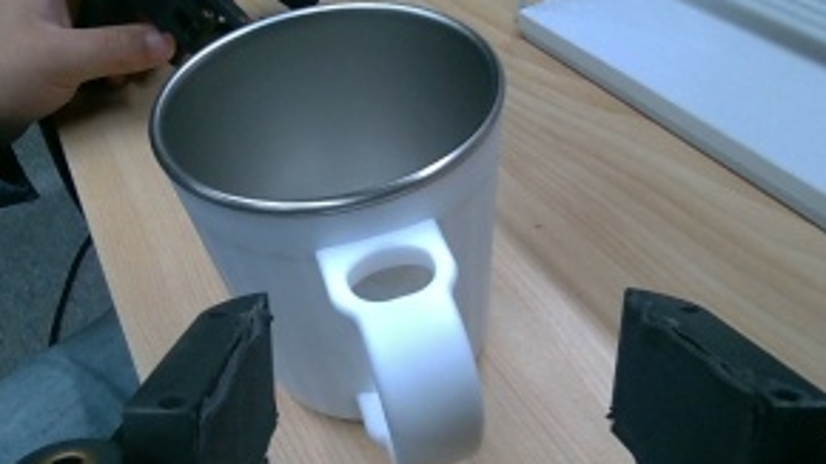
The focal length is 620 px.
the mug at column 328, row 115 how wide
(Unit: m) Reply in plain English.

In reality, the mug at column 328, row 115 is 0.075 m wide.

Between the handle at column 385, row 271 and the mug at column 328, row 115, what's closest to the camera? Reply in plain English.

Of the mug at column 328, row 115 and the handle at column 385, row 271, the one nearer the lens is the handle.

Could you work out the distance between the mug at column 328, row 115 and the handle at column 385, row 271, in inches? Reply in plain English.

Measured point to point, the mug at column 328, row 115 and the handle at column 385, row 271 are 2.7 in apart.

